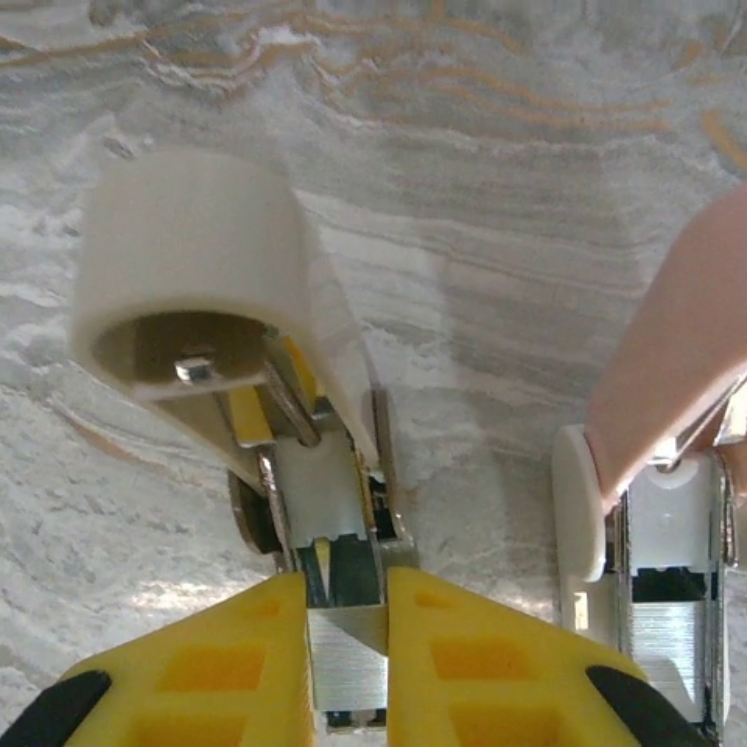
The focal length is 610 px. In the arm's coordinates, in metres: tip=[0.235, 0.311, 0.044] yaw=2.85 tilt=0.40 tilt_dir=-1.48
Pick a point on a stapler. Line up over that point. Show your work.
Stapler: pixel (713, 298)
Where the gripper would land: (354, 586)
Error right in the picture ~ 0.038 m
Error up in the picture ~ 0.044 m
Picture right, in the arm's axes = (cos(yaw), sin(yaw)) = (cos(2.85), sin(2.85)) = (-0.958, 0.287)
Picture up, in the arm's axes = (-sin(yaw), cos(yaw)) = (-0.287, -0.958)
Move = error right * picture right + error up * picture up = 0.038 * (-0.958, 0.287) + 0.044 * (-0.287, -0.958) = (-0.049, -0.031) m
Target = tip + move = (0.235, 0.311) + (-0.049, -0.031) = (0.186, 0.280) m
Length of the move = sqrt((-0.049)**2 + (-0.031)**2) = 0.058 m
Lined up already (within 0.02 m)? 0.058 >= 0.02, so no
